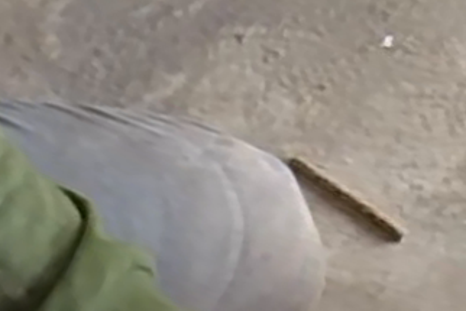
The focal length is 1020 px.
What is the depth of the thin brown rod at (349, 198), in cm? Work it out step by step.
Endpoints: (284, 158), (403, 240)
Real size ≈ 11.1 cm
Size in the image = sqrt((403 - 284)^2 + (240 - 158)^2) = 145 px
Distance = focal length * real size / size in the image = 1020 * 11.1 / 145 = 78.1 cm
